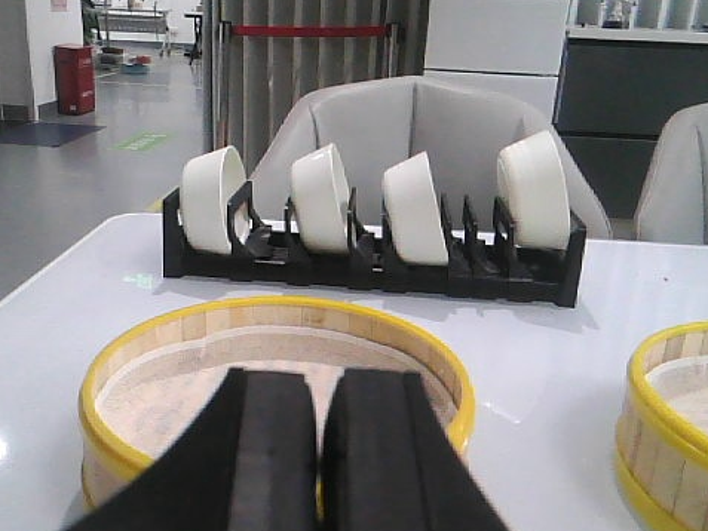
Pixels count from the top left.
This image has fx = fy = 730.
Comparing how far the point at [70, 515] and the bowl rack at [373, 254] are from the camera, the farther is the bowl rack at [373, 254].
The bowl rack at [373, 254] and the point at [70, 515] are 16.3 in apart.
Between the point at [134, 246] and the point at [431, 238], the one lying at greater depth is the point at [134, 246].
